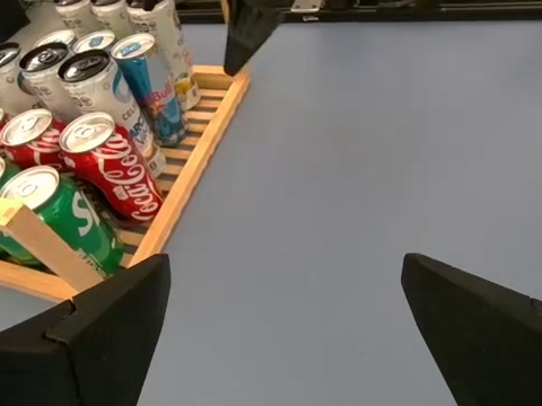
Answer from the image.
what is distance between the surface at (x=173, y=255) and the surface at (x=236, y=305)
Just about 8.9 cm.
Distance of the surface at (x=540, y=150) from camera < 20 cm?
No.
How far is the surface at (x=236, y=305) from me, looking through this camera?
Its depth is about 33.9 cm.
